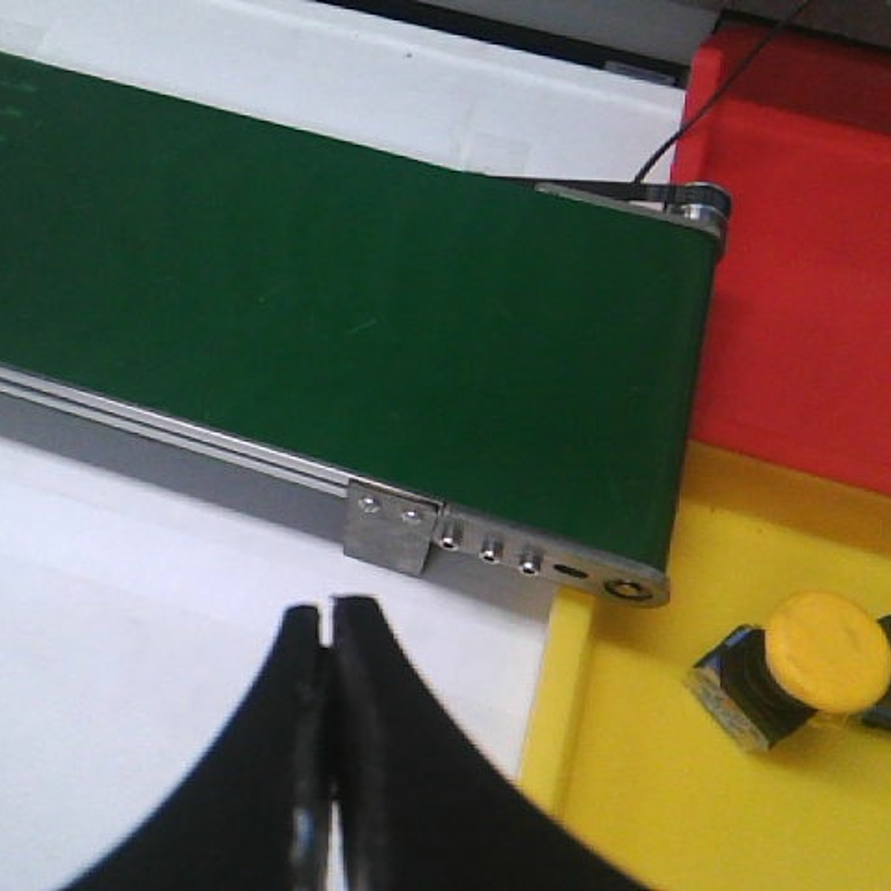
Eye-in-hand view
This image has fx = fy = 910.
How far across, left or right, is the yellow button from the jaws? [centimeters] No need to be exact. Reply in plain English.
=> Lining my fingers up with the yellow button takes a sideways move of 15 cm to the right.
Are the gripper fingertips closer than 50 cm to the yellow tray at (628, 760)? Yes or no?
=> Yes.
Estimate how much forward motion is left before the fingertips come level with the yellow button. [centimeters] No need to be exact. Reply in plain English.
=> The forward distance from the fingertips along the tool axis to the yellow button is 15 cm.
